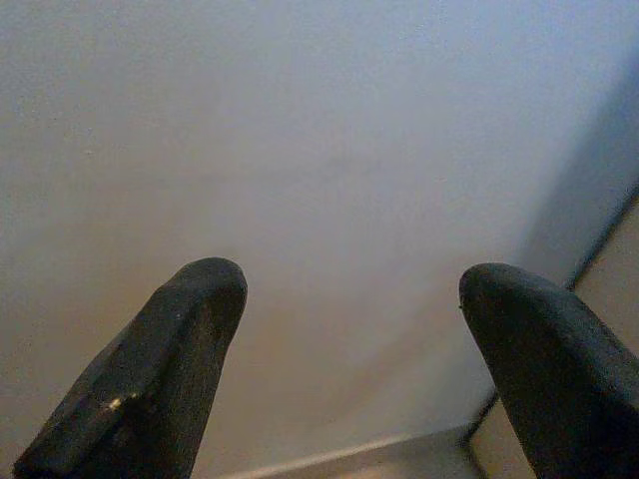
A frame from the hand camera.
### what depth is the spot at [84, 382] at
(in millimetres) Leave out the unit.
60

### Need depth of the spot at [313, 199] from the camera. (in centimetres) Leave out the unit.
36

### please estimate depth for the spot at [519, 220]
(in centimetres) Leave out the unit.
46

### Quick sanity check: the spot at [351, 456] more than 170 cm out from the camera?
No

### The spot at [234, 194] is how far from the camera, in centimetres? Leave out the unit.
33

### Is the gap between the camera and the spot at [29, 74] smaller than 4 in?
No

